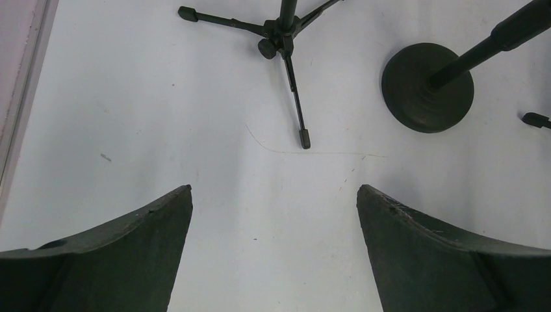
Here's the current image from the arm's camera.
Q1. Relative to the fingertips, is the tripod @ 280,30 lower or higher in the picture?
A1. higher

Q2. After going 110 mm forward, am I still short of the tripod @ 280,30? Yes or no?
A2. yes

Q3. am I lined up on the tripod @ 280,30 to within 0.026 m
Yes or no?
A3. yes

